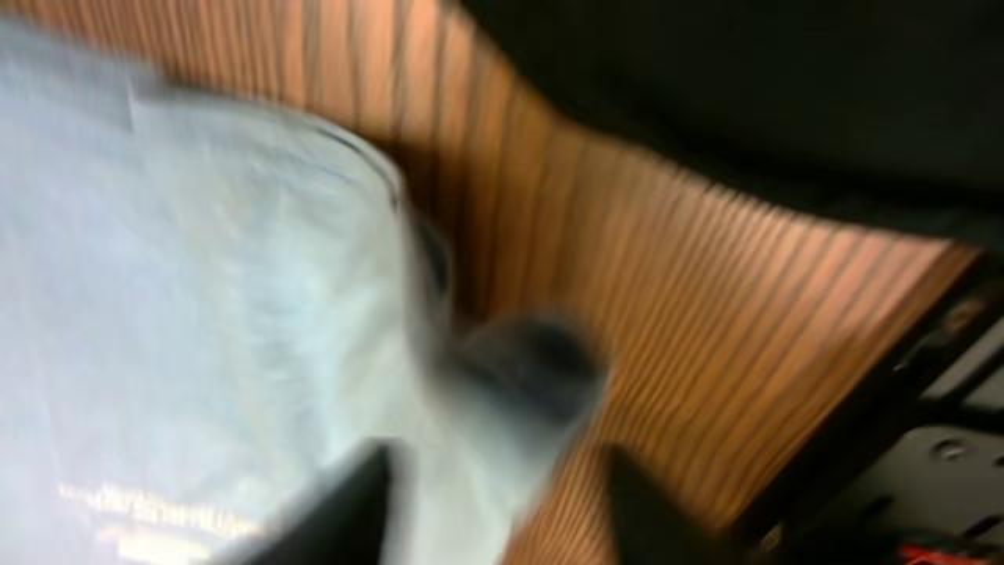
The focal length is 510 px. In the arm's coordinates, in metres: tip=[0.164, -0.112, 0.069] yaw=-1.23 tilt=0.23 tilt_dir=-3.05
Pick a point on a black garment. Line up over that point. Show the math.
Black garment: at (824, 102)
Going straight down, the gripper lands at: (513, 237)
Error right in the image ≈ 0.076 m
Error up in the image ≈ 0.044 m
Image right, in the arm's axes = (cos(yaw), sin(yaw)) = (cos(-1.23), sin(-1.23)) = (0.334, -0.942)
Image up, in the arm's axes = (-sin(yaw), cos(yaw)) = (0.942, 0.334)
Move = error right × image right + error up × image up = 0.076 × (0.334, -0.942) + 0.044 × (0.942, 0.334) = (0.067, -0.057) m
Target = tip + move = (0.164, -0.112) + (0.067, -0.057) = (0.231, -0.169) m
Distance to move = √(0.067² + (-0.057)²) = 0.088 m
Lined up before the move (within 0.02 m)? 0.088 ≥ 0.02, so no
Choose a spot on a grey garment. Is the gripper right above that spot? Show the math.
Grey garment: at (162, 452)
Going straight down, the gripper lands at: (513, 237)
Error right in the image ≈ -0.167 m
Error up in the image ≈ -0.130 m
Image right, in the arm's axes = (cos(yaw), sin(yaw)) = (cos(-1.23), sin(-1.23)) = (0.334, -0.942)
Image up, in the arm's axes = (-sin(yaw), cos(yaw)) = (0.942, 0.334)
Move = error right × image right + error up × image up = -0.167 × (0.334, -0.942) + (-0.130) × (0.942, 0.334) = (-0.178, 0.114) m
Target = tip + move = (0.164, -0.112) + (-0.178, 0.114) = (-0.014, 0.002) m
Distance to move = √((-0.178)² + 0.114²) = 0.211 m
Lined up (within 0.02 m)? 0.211 ≥ 0.02, so no
